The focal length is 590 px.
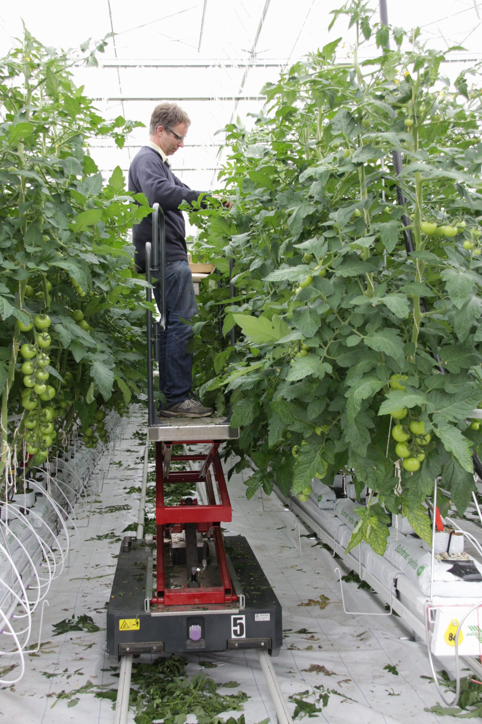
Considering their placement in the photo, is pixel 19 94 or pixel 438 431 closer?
pixel 438 431

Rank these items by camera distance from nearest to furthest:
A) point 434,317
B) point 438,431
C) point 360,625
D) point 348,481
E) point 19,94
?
point 438,431 < point 434,317 < point 19,94 < point 360,625 < point 348,481

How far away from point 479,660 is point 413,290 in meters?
1.84

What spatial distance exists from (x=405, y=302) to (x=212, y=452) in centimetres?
166

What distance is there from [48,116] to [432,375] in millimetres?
1654

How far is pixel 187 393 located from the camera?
116 inches

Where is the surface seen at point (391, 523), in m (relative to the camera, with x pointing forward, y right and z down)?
(2.97, 0.76, 0.81)

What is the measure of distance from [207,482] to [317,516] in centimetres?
102

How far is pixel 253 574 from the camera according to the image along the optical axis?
296 cm

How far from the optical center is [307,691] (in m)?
2.36

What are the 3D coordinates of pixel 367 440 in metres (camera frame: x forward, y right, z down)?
(1.54, 0.33, 0.20)

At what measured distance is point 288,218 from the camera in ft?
6.30

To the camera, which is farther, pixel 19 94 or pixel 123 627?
pixel 123 627

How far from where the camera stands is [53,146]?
2.25m

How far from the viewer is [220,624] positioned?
2473mm

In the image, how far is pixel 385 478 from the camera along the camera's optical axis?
1.65m

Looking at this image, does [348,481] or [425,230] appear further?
[348,481]

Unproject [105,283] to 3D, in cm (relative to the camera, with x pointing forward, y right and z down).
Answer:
(227, -52, -30)

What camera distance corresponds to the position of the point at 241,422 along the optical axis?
2.19 m

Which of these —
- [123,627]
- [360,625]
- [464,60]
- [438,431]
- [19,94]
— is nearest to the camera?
[438,431]

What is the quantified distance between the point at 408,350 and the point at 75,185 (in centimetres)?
136

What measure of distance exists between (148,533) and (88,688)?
1969 mm

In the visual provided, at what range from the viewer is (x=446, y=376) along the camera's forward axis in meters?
1.52
